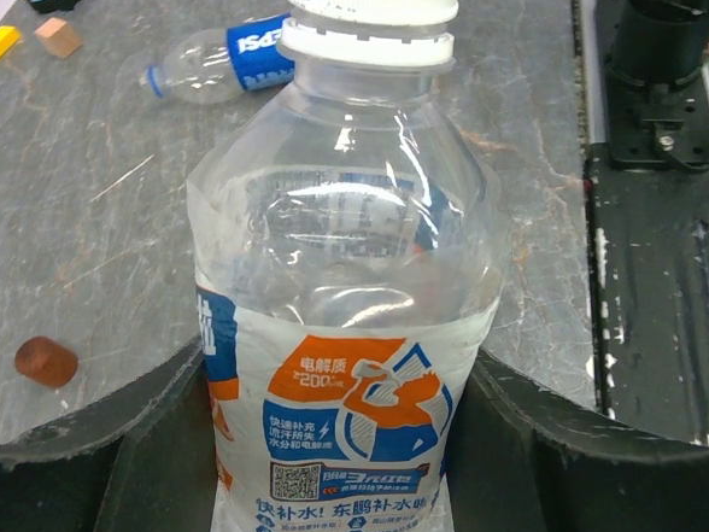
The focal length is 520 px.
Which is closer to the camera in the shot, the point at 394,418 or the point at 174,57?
the point at 394,418

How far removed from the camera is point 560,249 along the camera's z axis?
1.158 ft

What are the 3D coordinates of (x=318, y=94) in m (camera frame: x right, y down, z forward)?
(-0.006, -0.028, 0.086)

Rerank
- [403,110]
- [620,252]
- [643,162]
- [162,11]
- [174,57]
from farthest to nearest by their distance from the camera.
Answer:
1. [162,11]
2. [174,57]
3. [643,162]
4. [620,252]
5. [403,110]

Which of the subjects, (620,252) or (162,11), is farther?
(162,11)

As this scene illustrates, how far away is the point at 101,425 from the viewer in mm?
77

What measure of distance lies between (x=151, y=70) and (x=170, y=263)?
19.4cm

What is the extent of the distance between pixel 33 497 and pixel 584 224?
1.204 feet

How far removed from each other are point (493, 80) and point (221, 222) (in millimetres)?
413

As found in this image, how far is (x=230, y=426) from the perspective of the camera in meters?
0.106

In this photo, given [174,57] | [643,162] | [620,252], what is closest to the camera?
[620,252]

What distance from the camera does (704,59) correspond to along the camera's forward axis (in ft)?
1.343

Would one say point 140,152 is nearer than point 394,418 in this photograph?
No

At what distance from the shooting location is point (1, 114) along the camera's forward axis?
21.96 inches

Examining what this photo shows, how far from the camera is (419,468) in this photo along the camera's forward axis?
0.364 feet

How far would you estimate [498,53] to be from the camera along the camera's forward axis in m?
0.463

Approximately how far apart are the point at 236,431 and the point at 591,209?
1.099 feet

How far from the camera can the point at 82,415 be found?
8.3cm

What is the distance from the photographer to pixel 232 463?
11.3 centimetres

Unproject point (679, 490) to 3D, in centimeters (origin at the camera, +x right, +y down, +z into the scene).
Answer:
(2.9, 2.0, 4.6)

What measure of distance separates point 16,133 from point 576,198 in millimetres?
546

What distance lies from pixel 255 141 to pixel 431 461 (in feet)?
0.244

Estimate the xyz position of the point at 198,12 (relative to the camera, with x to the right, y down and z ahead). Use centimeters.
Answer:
(-17.9, -29.0, 59.1)
